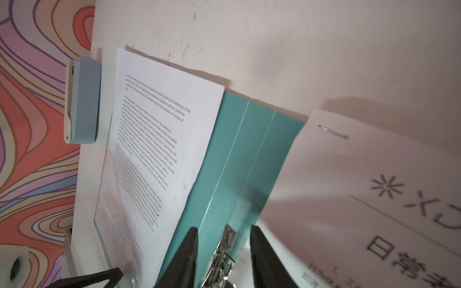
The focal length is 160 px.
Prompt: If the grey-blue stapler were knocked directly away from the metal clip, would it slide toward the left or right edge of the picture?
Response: left

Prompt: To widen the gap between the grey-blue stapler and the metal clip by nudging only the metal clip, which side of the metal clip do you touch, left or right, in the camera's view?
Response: left

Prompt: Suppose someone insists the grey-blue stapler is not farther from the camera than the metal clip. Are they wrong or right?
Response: wrong

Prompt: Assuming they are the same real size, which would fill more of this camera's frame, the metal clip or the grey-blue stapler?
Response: the metal clip

